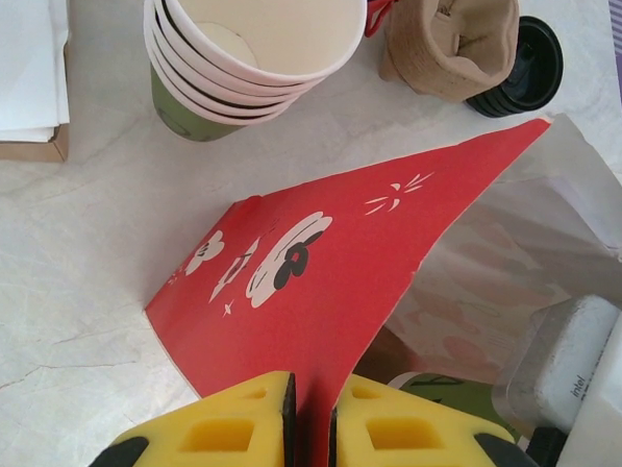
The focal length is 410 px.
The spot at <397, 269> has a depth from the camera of 88 millimetres.
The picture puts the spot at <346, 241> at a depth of 116 millimetres.
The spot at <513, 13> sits 352 millimetres from the camera.
